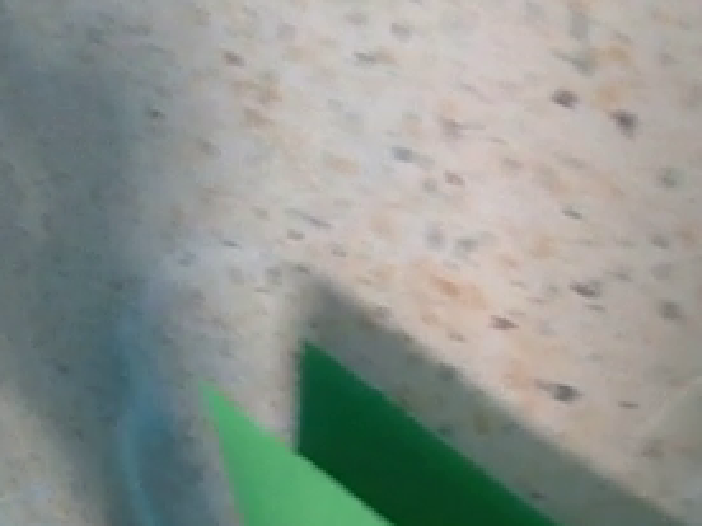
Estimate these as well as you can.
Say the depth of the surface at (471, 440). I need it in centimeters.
~12.5 cm
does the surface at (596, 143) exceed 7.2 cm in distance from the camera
Yes
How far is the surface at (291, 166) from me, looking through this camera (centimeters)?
~15.2 cm
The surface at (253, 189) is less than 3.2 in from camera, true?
No
